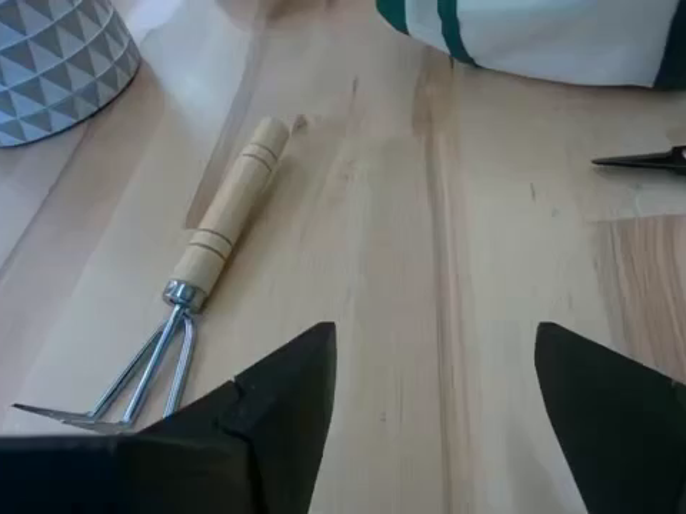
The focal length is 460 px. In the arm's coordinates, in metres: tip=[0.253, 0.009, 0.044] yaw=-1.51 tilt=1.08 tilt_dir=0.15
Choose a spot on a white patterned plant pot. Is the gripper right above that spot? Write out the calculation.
White patterned plant pot: at (37, 57)
Where the gripper would land: (453, 419)
Error right in the image ≈ -0.214 m
Error up in the image ≈ 0.202 m
Image right, in the arm's axes = (cos(yaw), sin(yaw)) = (cos(-1.51), sin(-1.51)) = (0.061, -0.998)
Image up, in the arm's axes = (-sin(yaw), cos(yaw)) = (0.998, 0.061)
Move = error right × image right + error up × image up = -0.214 × (0.061, -0.998) + 0.202 × (0.998, 0.061) = (0.189, 0.226) m
Target = tip + move = (0.253, 0.009) + (0.189, 0.226) = (0.442, 0.235) m
Length of the move = √(0.189² + 0.226²) = 0.295 m
Lined up (within 0.02 m)? 0.295 ≥ 0.02, so no
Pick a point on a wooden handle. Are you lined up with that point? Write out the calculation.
Wooden handle: at (212, 243)
Where the gripper would land: (453, 419)
Error right in the image ≈ -0.091 m
Error up in the image ≈ 0.072 m
Image right, in the arm's axes = (cos(yaw), sin(yaw)) = (cos(-1.51), sin(-1.51)) = (0.061, -0.998)
Image up, in the arm's axes = (-sin(yaw), cos(yaw)) = (0.998, 0.061)
Move = error right × image right + error up × image up = -0.091 × (0.061, -0.998) + 0.072 × (0.998, 0.061) = (0.066, 0.095) m
Target = tip + move = (0.253, 0.009) + (0.066, 0.095) = (0.319, 0.104) m
Length of the move = √(0.066² + 0.095²) = 0.116 m
Lined up (within 0.02 m)? 0.116 ≥ 0.02, so no
